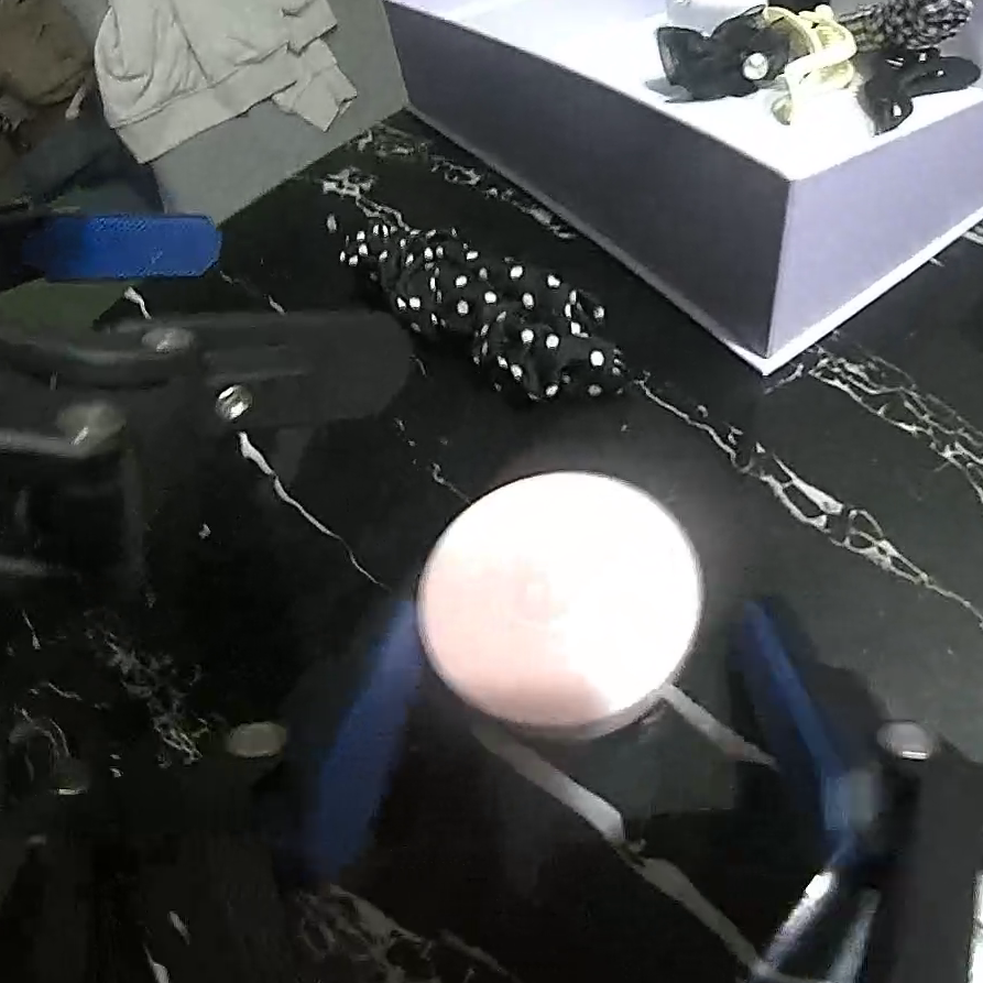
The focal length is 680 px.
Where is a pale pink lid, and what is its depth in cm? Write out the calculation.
Location: (558, 603)
Edge pixels: (439, 539), (682, 661)
Span in pixels = √((682 − 439)² + (661 − 539)²) = 272 px
Actual span ≈ 4.8 cm
Distance from the camera = focal length × actual span / span in pixels = 680 × 4.8 / 272 = 12.0 cm
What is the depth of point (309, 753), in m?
0.077
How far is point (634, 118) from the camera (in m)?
0.158
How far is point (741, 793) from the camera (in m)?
0.112
